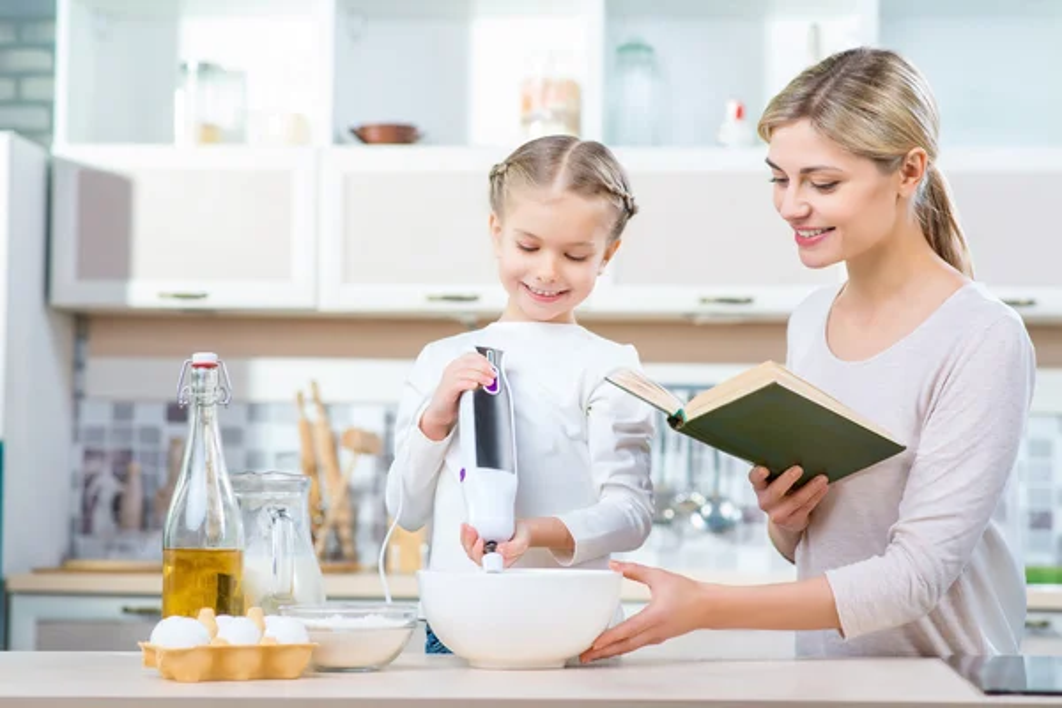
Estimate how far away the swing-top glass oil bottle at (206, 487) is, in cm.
153.8
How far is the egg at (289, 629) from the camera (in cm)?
140.9
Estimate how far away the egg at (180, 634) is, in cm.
137.3
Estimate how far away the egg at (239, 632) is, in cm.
139.2
